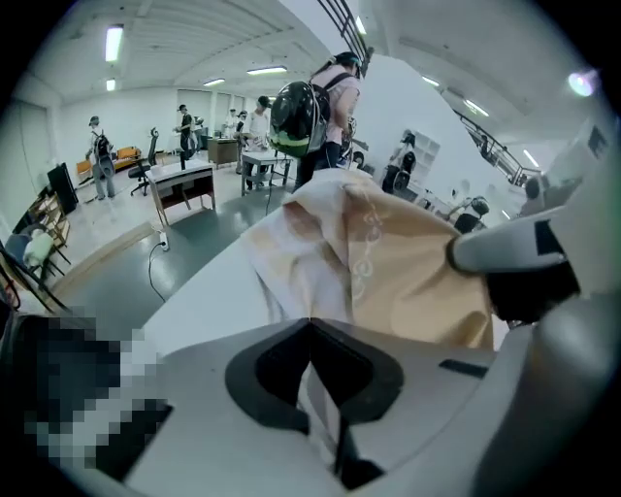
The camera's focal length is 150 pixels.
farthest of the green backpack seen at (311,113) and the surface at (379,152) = the surface at (379,152)
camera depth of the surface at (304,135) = 26.2 inches
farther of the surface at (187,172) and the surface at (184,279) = the surface at (187,172)
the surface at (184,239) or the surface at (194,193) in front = the surface at (184,239)
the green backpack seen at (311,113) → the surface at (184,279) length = 49.6 inches
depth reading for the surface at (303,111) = 22.3 inches
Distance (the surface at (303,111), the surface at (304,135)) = 5.0 inches
